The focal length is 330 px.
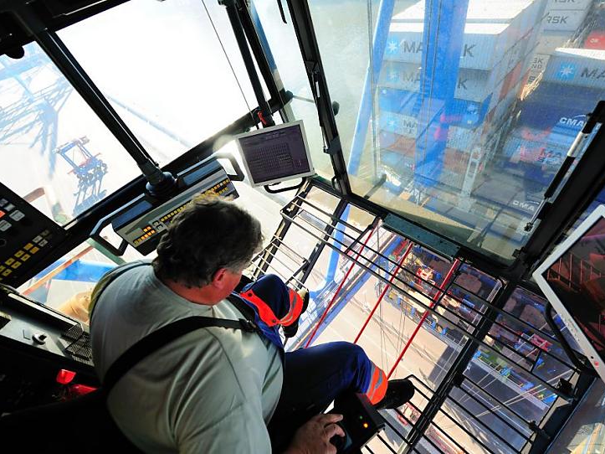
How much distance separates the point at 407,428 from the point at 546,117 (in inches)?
107

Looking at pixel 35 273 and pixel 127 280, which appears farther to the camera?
pixel 35 273

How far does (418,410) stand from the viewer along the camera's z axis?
170 centimetres

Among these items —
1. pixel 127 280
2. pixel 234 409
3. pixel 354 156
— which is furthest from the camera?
pixel 354 156

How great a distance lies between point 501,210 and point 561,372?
1022mm

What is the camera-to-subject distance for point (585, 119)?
1.18 m

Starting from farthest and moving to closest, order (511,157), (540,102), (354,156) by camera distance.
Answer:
(354,156) → (511,157) → (540,102)

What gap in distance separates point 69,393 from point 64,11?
1620 millimetres

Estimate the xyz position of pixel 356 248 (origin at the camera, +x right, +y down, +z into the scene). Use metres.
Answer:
(0.41, 0.16, 2.42)

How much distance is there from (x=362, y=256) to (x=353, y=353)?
0.74 meters

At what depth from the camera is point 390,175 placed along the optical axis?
2.18m

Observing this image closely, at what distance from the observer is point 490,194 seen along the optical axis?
1.69m

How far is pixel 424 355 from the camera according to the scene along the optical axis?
238 centimetres

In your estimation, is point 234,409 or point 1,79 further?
point 1,79

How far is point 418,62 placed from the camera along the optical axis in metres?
1.55

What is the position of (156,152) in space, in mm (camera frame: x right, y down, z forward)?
(-886, -455, 2017)

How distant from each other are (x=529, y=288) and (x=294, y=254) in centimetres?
156

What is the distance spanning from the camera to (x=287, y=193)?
111 inches

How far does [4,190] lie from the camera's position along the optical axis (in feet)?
4.86

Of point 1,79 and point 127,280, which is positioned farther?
point 1,79

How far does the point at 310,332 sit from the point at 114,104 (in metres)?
1.97

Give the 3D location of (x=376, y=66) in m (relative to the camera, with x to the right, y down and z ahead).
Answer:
(0.40, -0.86, 1.75)

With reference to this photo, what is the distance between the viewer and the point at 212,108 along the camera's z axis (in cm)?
217
